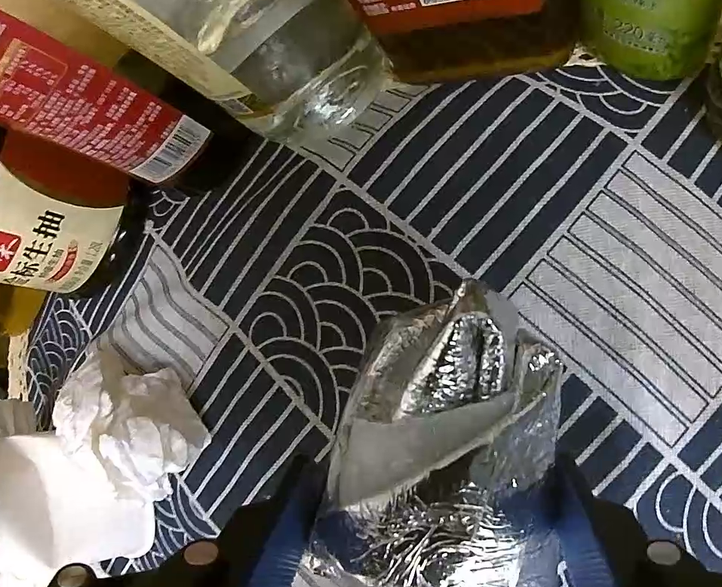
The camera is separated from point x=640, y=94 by 13.5 cm.
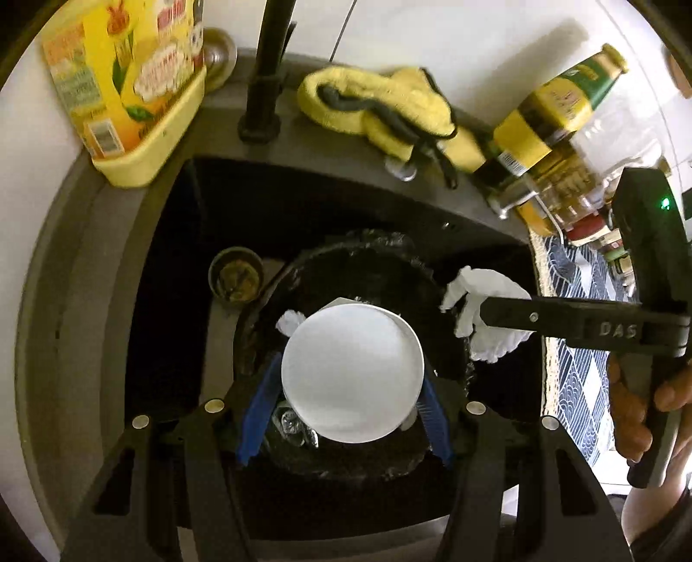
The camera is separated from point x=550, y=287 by 28.0 cm.
